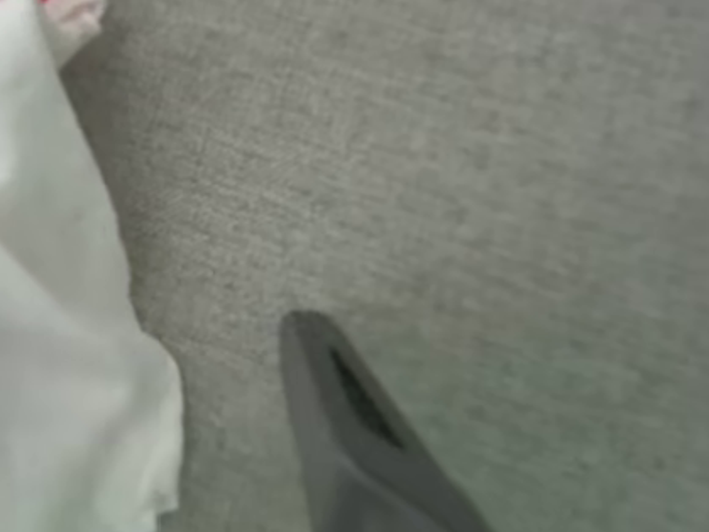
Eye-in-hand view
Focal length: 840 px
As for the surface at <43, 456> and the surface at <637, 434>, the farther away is the surface at <637, 434>.
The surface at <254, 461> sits 5.1 in from the camera.
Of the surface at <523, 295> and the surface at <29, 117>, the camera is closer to the surface at <29, 117>.
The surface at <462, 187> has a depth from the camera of 5.3 in.
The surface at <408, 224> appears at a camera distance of 5.3 in.
